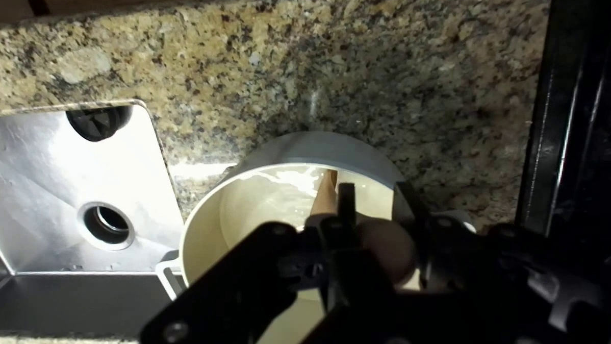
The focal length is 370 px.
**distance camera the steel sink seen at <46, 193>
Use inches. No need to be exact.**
27 inches

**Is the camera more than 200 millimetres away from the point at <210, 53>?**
yes

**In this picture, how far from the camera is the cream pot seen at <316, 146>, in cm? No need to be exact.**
33 centimetres

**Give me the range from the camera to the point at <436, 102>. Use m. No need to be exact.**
0.36 metres

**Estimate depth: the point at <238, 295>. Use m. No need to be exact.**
0.09 metres

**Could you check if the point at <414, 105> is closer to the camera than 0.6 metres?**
yes

